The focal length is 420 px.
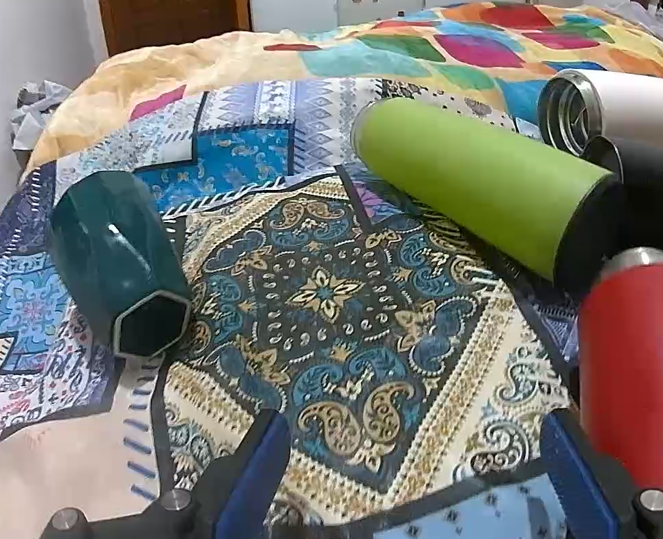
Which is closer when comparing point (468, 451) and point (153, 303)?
point (468, 451)

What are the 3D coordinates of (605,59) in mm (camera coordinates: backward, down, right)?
(-688, -483, 563)

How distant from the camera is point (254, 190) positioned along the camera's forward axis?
30.7 cm

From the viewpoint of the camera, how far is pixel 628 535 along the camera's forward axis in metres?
0.050

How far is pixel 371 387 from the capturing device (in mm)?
166

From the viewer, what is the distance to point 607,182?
0.156 meters

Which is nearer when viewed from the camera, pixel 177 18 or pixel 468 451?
pixel 468 451

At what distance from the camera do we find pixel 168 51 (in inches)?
27.86

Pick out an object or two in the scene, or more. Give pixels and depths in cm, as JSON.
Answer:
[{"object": "patterned cloth", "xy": [348, 304], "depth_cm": 20.8}, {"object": "lime green flask", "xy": [478, 184], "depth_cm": 19.8}, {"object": "white flask", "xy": [621, 116], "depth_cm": 23.2}, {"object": "colourful quilt", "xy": [485, 37], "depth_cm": 73.4}, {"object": "dark green faceted cup", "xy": [119, 263], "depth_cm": 17.8}]

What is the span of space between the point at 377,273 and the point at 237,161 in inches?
11.91

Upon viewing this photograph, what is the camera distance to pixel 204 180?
18.24 inches

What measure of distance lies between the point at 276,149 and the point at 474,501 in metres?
0.419

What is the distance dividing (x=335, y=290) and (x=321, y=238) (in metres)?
0.049

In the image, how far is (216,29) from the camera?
2.237 metres

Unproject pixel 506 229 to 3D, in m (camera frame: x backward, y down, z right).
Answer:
(-0.188, -0.020, 0.083)

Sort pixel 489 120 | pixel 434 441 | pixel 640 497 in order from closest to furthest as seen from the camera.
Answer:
pixel 640 497 → pixel 434 441 → pixel 489 120

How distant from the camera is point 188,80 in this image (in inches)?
22.19

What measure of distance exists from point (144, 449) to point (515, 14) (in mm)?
1181
